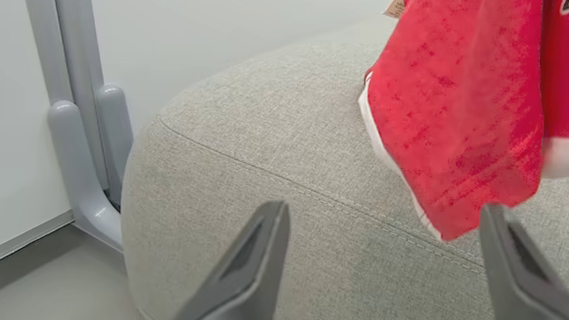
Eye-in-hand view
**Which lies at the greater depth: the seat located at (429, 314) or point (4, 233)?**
Point (4, 233).

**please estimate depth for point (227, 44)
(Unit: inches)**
33.5 inches.

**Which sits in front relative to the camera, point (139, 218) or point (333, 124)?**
Point (333, 124).

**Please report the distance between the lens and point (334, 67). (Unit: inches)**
18.7 inches.

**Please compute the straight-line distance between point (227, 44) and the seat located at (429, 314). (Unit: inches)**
25.9 inches.

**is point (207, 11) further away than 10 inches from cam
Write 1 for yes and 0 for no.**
1

